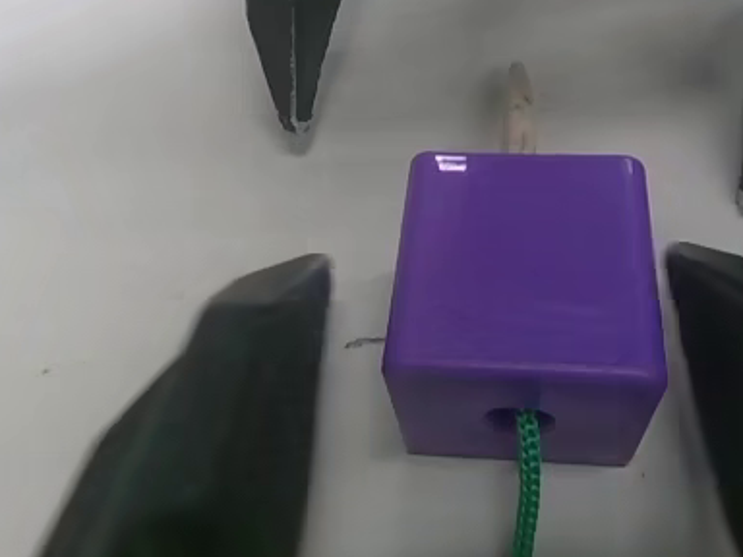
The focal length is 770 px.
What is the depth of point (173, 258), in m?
0.123
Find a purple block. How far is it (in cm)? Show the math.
Location: (529, 302)
Endpoints: (389, 306), (659, 311)
Apparent size = sqrt((659 - 389)**2 + (311 - 306)**2) = 270 px
Physical size ~ 2.9 cm
Distance from the camera = focal length * physical size / apparent size = 770 * 2.9 / 270 = 8.3 cm
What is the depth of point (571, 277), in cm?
8.2
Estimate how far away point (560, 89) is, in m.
0.138
